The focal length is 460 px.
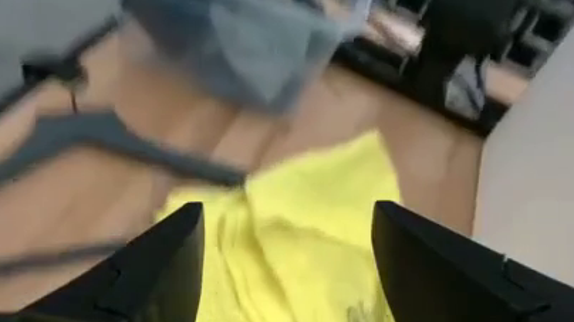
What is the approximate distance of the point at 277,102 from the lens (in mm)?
497

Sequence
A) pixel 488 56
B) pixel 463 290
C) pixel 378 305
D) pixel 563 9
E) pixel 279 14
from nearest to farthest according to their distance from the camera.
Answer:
pixel 463 290
pixel 378 305
pixel 279 14
pixel 488 56
pixel 563 9

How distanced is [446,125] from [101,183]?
0.43 metres

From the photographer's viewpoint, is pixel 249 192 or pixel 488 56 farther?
pixel 488 56

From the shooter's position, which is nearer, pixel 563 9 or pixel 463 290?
pixel 463 290

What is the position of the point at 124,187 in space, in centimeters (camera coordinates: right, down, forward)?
(-14.7, 2.4, 40.2)

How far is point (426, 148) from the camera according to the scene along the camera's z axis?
570 mm

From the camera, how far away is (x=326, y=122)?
545 millimetres

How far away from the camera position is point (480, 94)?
61.9 cm

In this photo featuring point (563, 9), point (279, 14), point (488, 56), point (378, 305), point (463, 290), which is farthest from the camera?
point (563, 9)

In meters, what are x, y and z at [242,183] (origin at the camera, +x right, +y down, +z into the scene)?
(-0.044, 0.021, 0.438)

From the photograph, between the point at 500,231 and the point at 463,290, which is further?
the point at 500,231

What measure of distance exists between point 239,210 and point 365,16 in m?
0.22

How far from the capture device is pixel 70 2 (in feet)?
5.91

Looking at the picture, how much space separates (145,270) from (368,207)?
12.75 inches

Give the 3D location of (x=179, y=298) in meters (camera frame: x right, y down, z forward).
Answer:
(-0.019, 0.024, 0.080)

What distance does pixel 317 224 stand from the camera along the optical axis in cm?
36.3

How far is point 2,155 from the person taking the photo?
1.237ft

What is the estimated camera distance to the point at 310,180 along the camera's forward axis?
1.224ft

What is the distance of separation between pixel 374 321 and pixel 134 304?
300 mm

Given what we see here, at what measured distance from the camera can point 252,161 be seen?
1.544 ft

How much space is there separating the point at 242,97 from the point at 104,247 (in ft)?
0.73

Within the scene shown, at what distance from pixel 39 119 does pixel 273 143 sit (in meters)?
0.23
